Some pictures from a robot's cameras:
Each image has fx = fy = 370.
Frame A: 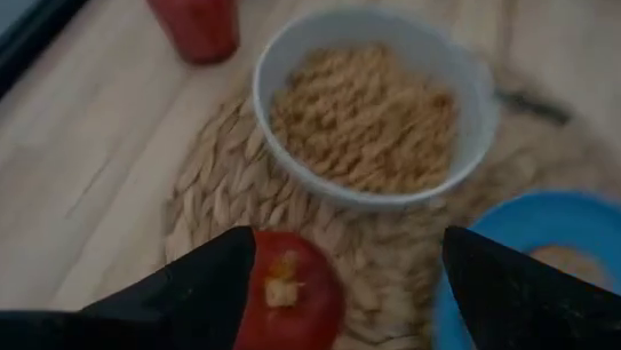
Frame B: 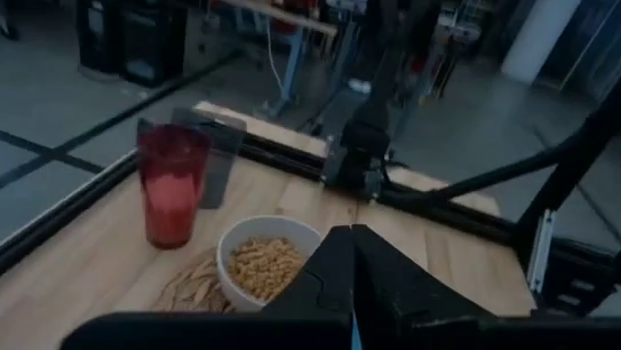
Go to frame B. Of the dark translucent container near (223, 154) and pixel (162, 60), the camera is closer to the dark translucent container near (223, 154).
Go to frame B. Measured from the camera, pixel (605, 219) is 3086 mm away.
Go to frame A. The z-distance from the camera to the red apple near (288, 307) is 162 mm.
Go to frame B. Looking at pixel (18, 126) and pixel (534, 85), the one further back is pixel (534, 85).
